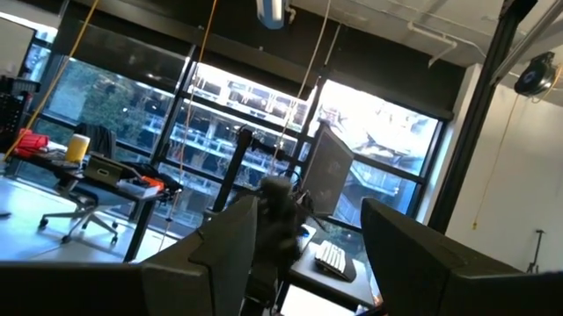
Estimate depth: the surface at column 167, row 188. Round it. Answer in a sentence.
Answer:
Looking through the camera, the surface at column 167, row 188 is about 8 ft away.
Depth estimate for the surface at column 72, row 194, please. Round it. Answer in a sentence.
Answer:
The surface at column 72, row 194 appears at a camera distance of 9 ft.
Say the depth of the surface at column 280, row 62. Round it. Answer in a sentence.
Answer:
From the viewpoint of this photo, the surface at column 280, row 62 is 11 ft away.
